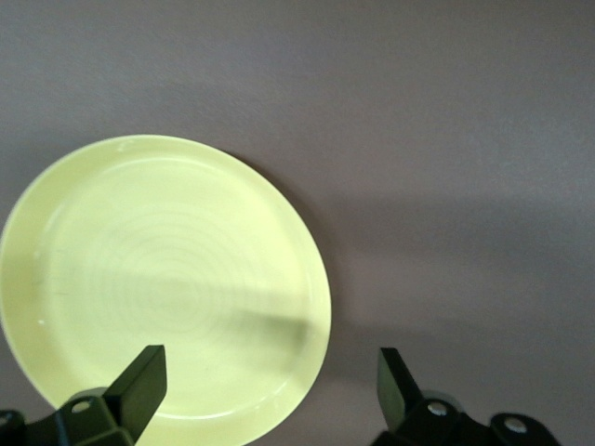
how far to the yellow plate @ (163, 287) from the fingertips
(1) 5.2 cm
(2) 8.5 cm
2
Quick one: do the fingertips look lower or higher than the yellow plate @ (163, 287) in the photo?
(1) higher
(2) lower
2
